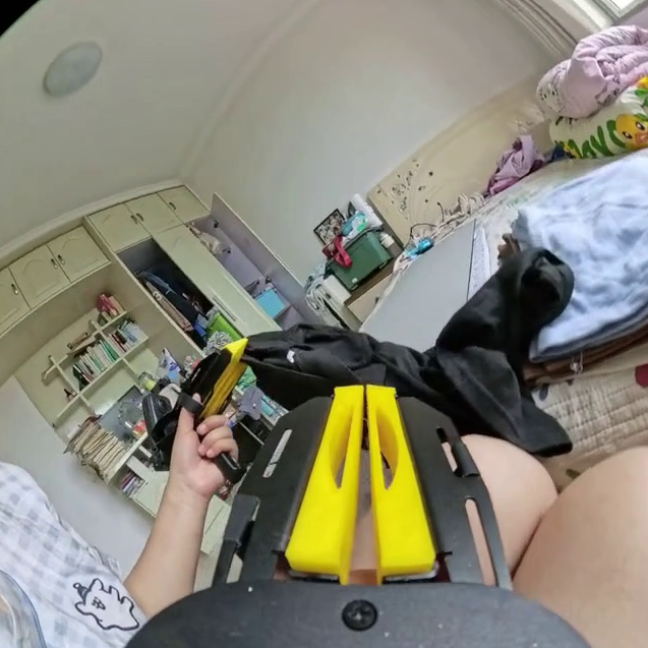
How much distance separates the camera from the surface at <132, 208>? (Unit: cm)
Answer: The depth is 299.3 centimetres.
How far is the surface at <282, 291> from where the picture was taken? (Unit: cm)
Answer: Estimated at 382.6 centimetres.
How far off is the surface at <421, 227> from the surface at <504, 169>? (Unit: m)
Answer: I'd say 0.868 metres.
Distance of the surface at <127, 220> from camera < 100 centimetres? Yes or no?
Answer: no
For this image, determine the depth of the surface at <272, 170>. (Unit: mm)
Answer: About 3181 millimetres.
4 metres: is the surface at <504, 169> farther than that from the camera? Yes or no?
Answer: no
